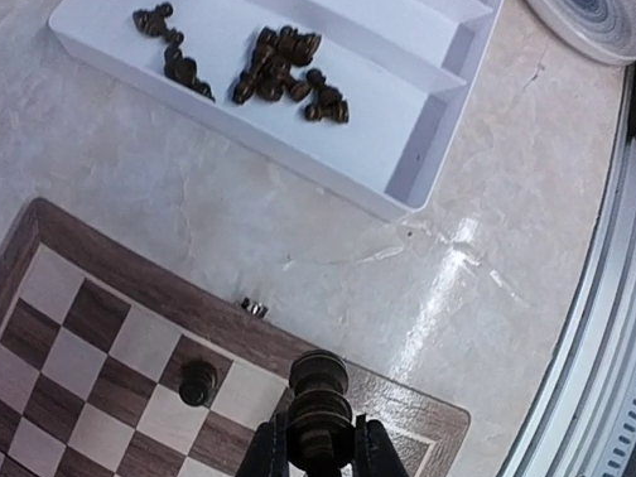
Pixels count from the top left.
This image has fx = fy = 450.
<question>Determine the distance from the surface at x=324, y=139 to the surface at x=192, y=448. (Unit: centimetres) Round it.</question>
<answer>20 centimetres</answer>
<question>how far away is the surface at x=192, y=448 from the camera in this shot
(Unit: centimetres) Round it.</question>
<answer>21 centimetres</answer>
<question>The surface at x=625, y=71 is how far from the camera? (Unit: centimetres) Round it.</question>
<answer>36 centimetres</answer>
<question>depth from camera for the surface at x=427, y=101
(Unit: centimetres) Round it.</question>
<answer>30 centimetres</answer>
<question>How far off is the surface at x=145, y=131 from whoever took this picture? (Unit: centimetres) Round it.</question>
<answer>26 centimetres</answer>
